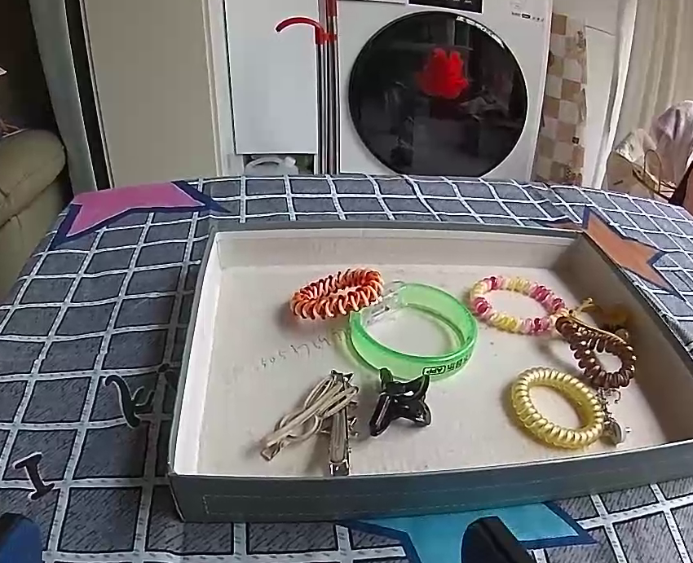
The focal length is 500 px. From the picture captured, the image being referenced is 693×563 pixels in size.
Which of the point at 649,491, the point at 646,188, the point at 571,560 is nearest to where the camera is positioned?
the point at 571,560

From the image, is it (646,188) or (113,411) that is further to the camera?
(646,188)

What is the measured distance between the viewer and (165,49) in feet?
3.014

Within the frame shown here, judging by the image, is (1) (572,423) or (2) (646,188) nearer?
(1) (572,423)

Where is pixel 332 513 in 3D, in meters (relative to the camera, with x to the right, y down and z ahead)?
(-0.004, 0.094, 0.189)

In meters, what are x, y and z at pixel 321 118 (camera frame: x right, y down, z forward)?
(-0.045, -0.378, 1.124)

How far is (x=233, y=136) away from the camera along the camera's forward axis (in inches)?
52.74

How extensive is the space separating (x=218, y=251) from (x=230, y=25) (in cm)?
108.1

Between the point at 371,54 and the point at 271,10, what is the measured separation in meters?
0.277

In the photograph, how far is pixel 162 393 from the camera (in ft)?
0.809

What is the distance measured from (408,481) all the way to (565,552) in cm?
8.7

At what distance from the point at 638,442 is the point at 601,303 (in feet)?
0.426

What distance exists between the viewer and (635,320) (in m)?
0.309

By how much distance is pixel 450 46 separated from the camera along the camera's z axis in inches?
47.75

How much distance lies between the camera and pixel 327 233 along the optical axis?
35.3 centimetres

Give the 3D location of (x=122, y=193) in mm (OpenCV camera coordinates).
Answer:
(-227, -99, 484)

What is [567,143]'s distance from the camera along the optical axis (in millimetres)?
1421

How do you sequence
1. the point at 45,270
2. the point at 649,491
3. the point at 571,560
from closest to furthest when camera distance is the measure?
the point at 571,560, the point at 649,491, the point at 45,270

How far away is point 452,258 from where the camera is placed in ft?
1.226

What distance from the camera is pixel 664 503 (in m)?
0.208

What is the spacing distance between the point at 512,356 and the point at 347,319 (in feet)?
0.338

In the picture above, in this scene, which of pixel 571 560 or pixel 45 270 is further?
pixel 45 270

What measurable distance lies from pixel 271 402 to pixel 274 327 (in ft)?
0.202
